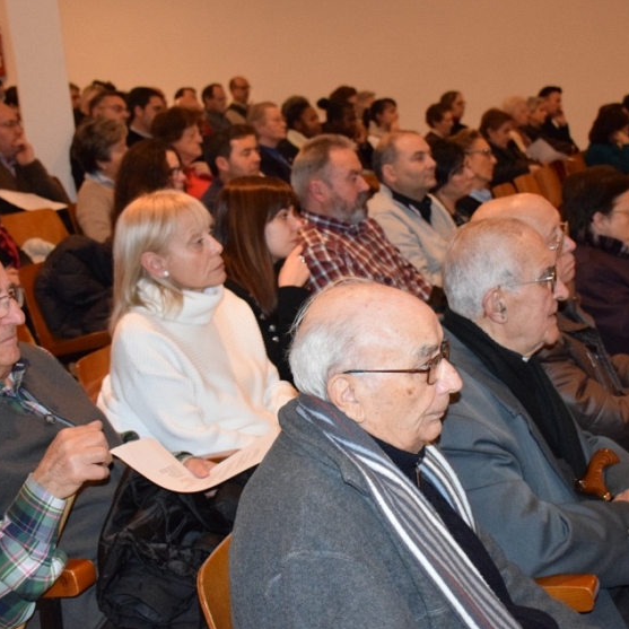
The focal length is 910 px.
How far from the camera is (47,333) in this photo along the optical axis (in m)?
3.61

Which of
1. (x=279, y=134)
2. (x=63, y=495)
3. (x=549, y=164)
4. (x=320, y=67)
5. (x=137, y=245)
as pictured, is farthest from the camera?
(x=320, y=67)

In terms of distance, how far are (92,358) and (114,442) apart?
0.47 m

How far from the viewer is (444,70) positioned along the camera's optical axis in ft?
38.6

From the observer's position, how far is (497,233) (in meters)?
2.19

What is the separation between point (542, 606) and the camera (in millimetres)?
1701

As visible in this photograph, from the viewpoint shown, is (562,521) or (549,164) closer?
(562,521)

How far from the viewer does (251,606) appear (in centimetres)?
133

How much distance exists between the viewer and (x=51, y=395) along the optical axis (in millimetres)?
2200

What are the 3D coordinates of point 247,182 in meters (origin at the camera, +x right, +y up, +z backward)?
(-0.24, 0.48, -3.32)

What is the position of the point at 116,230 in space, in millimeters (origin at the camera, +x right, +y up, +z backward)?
(-579, 245, -2677)

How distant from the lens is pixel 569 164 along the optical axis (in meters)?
7.95

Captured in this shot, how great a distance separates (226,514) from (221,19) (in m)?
9.77

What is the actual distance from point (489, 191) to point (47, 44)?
3000 mm

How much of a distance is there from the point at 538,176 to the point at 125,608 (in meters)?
5.53

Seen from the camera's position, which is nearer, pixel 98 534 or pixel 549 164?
pixel 98 534

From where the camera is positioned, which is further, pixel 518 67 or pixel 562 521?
pixel 518 67

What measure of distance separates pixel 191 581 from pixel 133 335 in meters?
0.78

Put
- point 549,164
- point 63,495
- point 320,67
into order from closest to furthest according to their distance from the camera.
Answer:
point 63,495 → point 549,164 → point 320,67

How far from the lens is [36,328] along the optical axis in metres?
3.57

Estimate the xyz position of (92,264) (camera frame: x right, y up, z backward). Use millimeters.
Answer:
(-926, 207, -3801)

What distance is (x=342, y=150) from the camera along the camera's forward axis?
410cm

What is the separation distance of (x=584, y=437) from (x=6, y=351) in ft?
4.76
